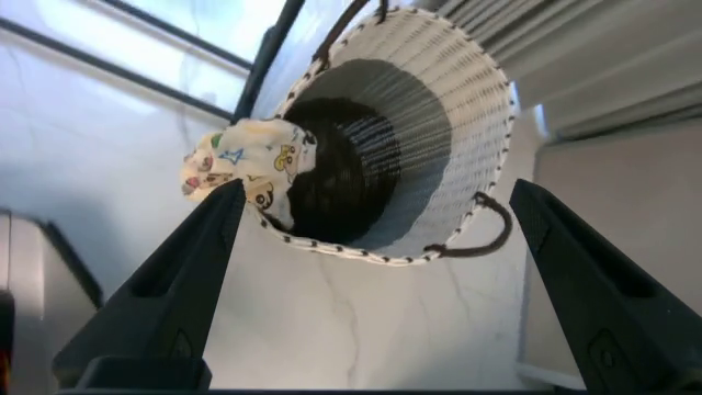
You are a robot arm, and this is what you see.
Q1. Does the camera see the spot at pixel <340, 154> from a shorter distance than the spot at pixel <270, 251>?
A1. no

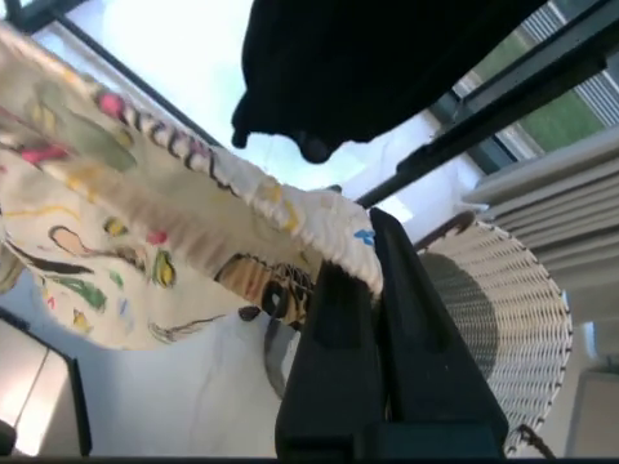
Q2. Does the camera see the spot at pixel <529, 330> from a shorter distance than the spot at pixel <557, 196>?
A2. yes

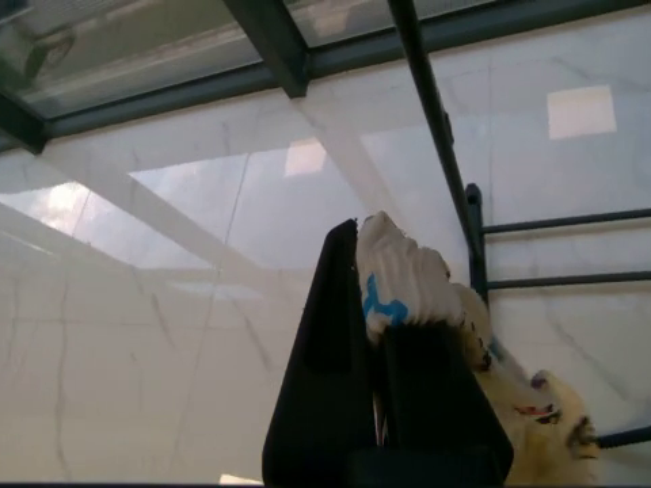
Q3. Does the camera see the spot at pixel <497, 214> from a shorter distance than the spot at pixel <149, 285>?
A3. yes

